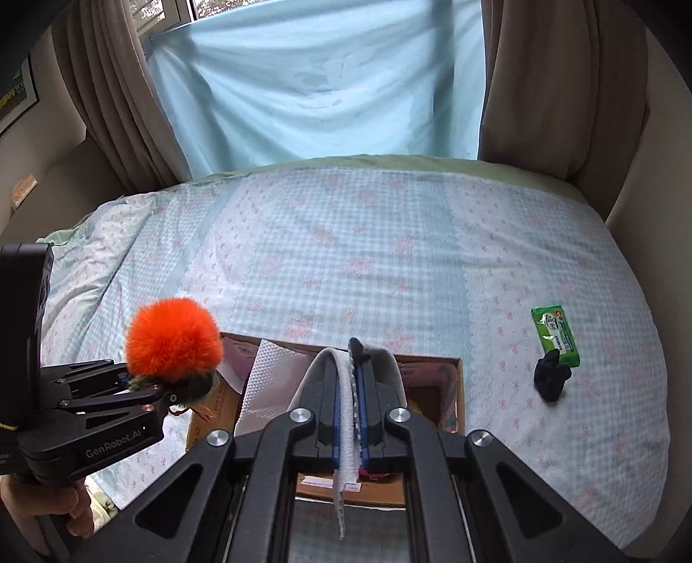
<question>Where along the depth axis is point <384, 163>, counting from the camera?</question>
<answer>69.0 cm.</answer>
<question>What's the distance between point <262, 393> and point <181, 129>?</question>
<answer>122.1 cm.</answer>
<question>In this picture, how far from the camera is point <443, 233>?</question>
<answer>51.7 cm.</answer>
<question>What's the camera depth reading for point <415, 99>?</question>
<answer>72.3 cm.</answer>
